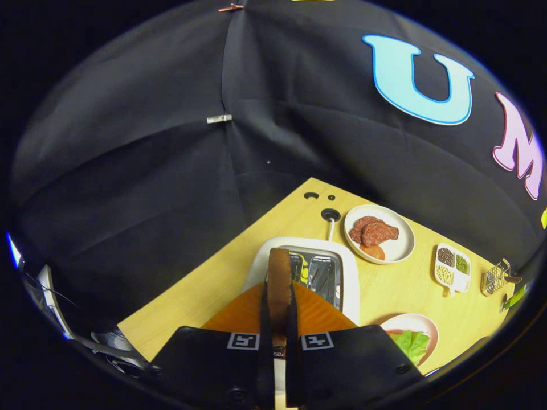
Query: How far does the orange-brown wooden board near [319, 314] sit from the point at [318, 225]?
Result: 387 mm
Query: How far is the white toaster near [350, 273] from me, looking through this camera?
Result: 183 mm
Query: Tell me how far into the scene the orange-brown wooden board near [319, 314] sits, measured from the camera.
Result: 90 mm
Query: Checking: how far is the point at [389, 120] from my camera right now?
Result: 399 mm
